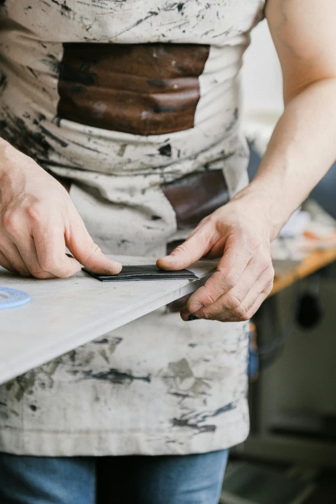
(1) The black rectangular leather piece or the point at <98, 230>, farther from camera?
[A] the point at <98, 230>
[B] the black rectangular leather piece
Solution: [A] the point at <98, 230>
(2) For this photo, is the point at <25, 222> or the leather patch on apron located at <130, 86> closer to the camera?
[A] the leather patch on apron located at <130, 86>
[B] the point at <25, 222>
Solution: [B] the point at <25, 222>
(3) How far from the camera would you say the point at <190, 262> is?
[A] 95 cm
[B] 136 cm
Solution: [A] 95 cm
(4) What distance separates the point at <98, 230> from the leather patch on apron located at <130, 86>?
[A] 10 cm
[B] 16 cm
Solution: [B] 16 cm
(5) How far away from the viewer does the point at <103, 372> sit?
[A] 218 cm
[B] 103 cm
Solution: [B] 103 cm
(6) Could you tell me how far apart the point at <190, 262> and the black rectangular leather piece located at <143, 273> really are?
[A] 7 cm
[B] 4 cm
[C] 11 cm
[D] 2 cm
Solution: [A] 7 cm
